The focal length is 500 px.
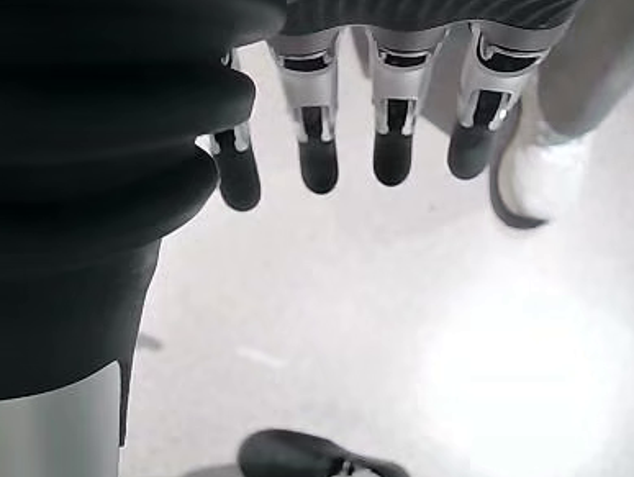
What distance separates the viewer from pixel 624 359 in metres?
0.591

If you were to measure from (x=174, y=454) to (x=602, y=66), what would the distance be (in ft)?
2.067

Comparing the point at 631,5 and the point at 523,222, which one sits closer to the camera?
the point at 631,5

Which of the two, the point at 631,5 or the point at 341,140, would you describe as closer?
the point at 631,5

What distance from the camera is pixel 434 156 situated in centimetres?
67.9

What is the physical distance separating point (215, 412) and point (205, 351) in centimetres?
7.3

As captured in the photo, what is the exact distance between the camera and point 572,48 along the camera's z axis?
51.7 cm

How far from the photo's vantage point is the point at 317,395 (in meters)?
0.608

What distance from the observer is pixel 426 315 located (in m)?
0.624

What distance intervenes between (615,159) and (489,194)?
181mm

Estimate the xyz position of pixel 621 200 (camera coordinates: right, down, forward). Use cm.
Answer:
(40.5, -4.9, 64.5)

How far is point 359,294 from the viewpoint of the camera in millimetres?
637

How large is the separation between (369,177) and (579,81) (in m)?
0.273

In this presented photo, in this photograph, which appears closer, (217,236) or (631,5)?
(631,5)

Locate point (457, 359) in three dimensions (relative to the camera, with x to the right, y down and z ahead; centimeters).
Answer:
(17.3, 15.1, 60.6)

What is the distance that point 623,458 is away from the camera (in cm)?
56.1

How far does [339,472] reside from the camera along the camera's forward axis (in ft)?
1.745

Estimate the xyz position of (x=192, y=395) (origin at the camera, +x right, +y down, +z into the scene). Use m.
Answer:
(-0.149, 0.192, 0.618)

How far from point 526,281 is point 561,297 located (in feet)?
0.154

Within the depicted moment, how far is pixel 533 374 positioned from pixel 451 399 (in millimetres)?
106

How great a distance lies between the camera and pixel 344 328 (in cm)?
62.7
